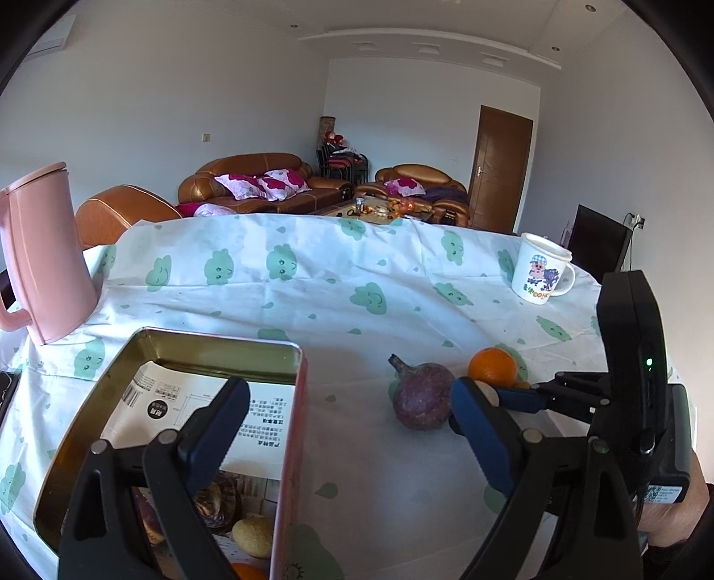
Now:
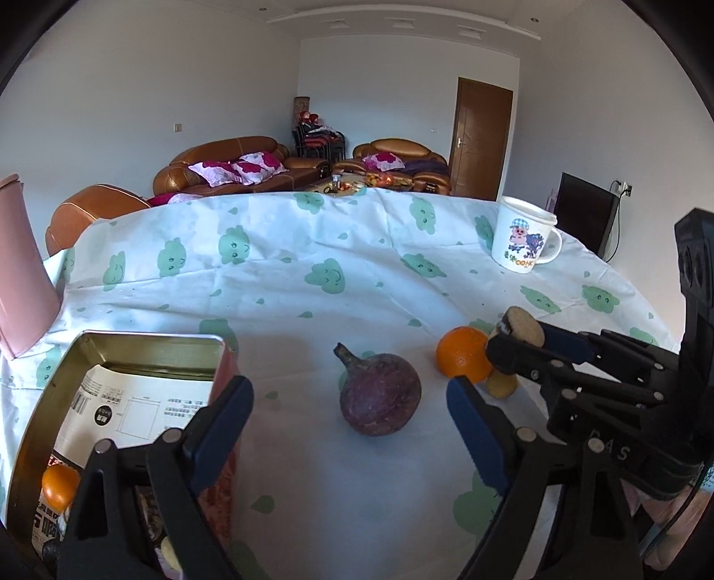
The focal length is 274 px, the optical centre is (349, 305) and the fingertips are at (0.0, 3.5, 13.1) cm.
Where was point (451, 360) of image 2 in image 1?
[482, 374]
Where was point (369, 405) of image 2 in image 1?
[420, 399]
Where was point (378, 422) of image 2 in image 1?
[427, 413]
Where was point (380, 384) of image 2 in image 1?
[428, 382]
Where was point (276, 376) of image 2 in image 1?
[333, 383]
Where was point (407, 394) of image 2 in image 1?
[448, 390]
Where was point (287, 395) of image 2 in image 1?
[344, 399]
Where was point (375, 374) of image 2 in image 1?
[423, 375]
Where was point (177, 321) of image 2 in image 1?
[233, 327]
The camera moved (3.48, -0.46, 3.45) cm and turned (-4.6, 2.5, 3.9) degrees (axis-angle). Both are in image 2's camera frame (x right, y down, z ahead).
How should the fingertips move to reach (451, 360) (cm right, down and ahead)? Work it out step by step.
In image 1: (482, 374)
Lens distortion: too large to triangulate
Estimated depth ≈ 18.4 cm
Right of the camera ≈ 7.3 cm
Down from the camera ≈ 3.9 cm
From the fingertips = (right, down, depth) − fingertips = (7.3, 3.9, 18.4) − (0.0, 3.5, 13.1) = (7.3, 0.4, 5.3) cm
Between the fingers? no
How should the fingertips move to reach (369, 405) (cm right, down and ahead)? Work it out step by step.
In image 1: (420, 399)
Lens distortion: too large to triangulate
Estimated depth ≈ 13.5 cm
Right of the camera ≈ 1.1 cm
Down from the camera ≈ 5.2 cm
From the fingertips = (right, down, depth) − fingertips = (1.1, 5.2, 13.5) − (0.0, 3.5, 13.1) = (1.1, 1.7, 0.4) cm
Between the fingers? maybe
